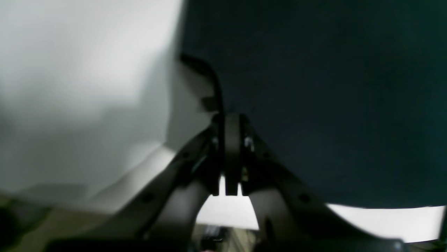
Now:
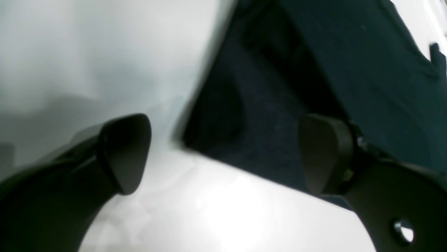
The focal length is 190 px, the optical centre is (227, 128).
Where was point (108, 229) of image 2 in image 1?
[143, 93]
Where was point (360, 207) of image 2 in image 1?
on the gripper
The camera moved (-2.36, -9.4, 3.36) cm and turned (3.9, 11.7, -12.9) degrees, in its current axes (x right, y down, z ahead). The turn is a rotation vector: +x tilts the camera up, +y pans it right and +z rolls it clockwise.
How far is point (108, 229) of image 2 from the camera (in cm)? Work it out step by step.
Match in image 1: (143, 93)
Lens distortion: small
Without the rotation = (143, 93) rotated by (-3.9, -11.7, 12.9) degrees = (103, 79)
Disparity in y = 79 − 229 = -150 px
Pixels from centre = 79 − 128 = -49 px
Depth = (focal length × move down − pixels from centre × move ahead) ÷ disparity = (190 × (-9.4) − (-49) × 3.36) ÷ (-150) = (-1786 − (-164.64)) ÷ (-150) = -1621.36 ÷ (-150) = 10.8 cm
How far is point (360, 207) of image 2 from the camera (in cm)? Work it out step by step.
Match in image 1: it moves with the camera, so can't triangulate
Estimated depth ≈ 6.5 cm
